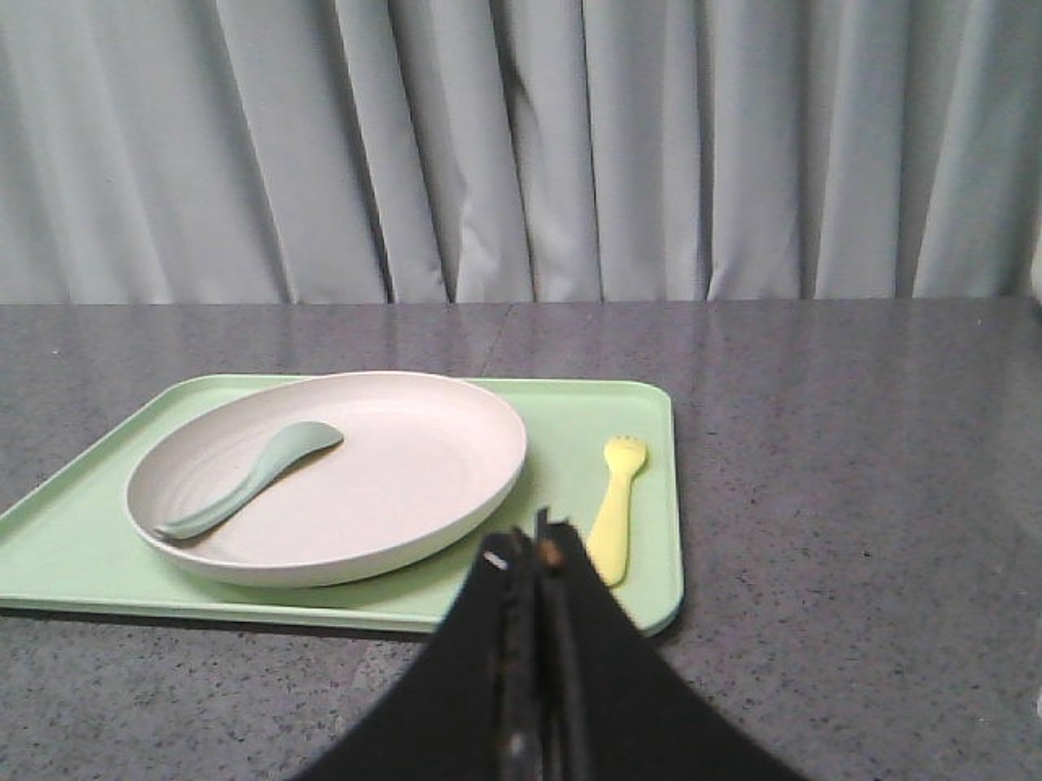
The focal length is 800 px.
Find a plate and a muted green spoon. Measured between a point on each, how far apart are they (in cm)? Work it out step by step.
Plate: pixel (429, 459), depth ≈ 50.8 cm
Muted green spoon: pixel (298, 440), depth ≈ 51.2 cm
Gap across the image ≈ 8.4 cm
Depth gap = 51.2 − 50.8 = 0.4 cm
Distance = √(gap across the image² + depth gap²) = √(8.4² + 0.4²) = 8.4 cm
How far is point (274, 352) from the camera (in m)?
0.72
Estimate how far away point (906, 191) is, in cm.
73.9
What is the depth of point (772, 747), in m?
0.30
